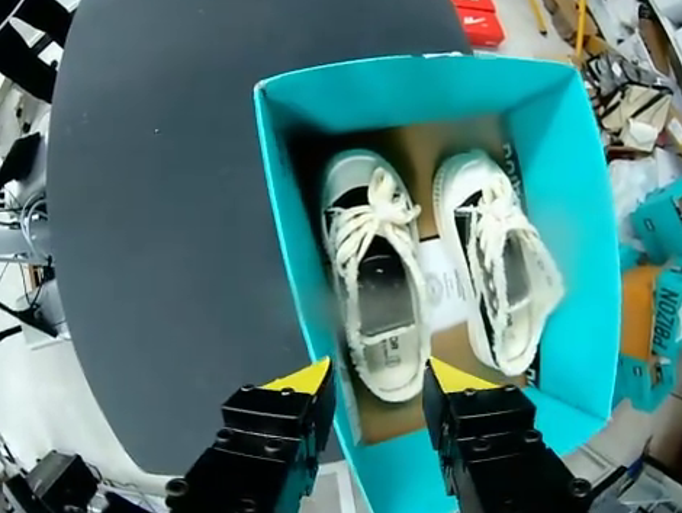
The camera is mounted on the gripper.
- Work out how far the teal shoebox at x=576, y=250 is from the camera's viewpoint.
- Somewhere near 24.9 cm.
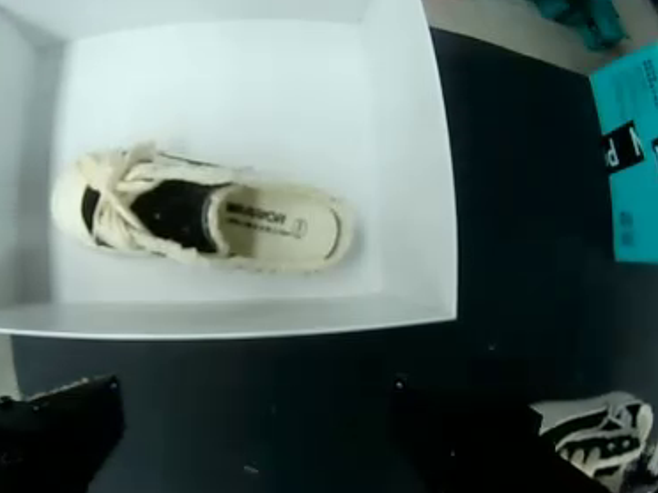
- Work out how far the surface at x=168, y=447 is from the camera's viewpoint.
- Somewhere near 31.6 cm.
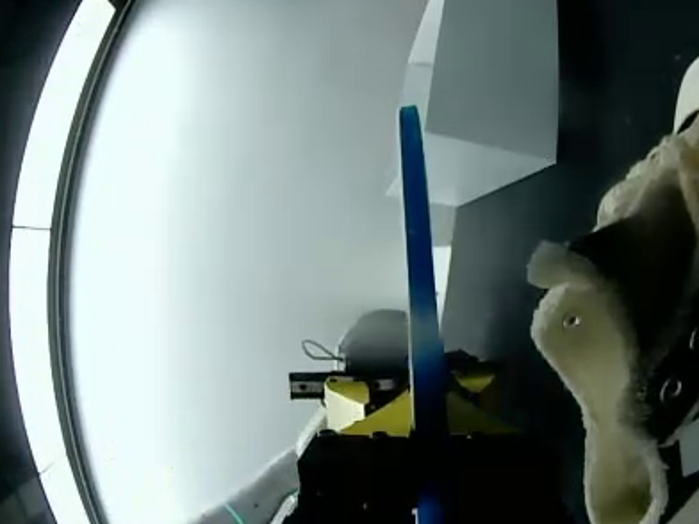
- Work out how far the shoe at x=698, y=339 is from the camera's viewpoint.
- Somewhere near 7.7 cm.
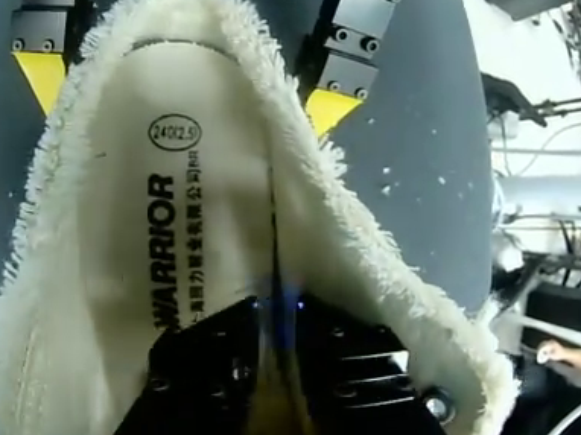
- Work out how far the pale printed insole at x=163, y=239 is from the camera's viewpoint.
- Somewhere near 9.9 cm.
